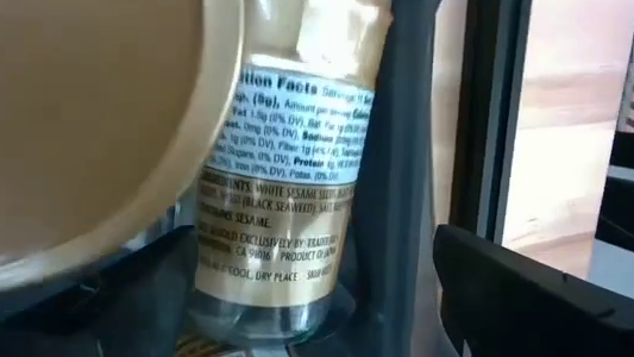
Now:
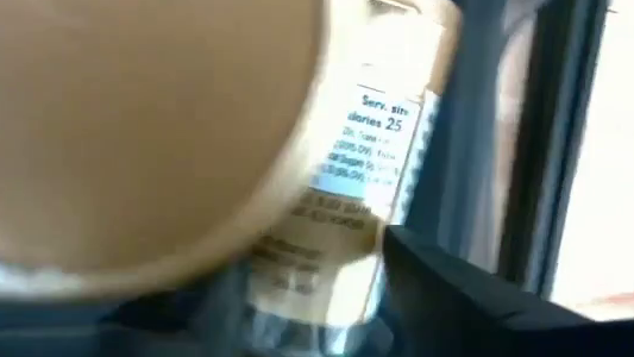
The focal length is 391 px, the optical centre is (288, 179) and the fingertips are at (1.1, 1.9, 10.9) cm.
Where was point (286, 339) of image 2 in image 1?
[244, 321]
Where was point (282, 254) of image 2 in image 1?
[234, 243]
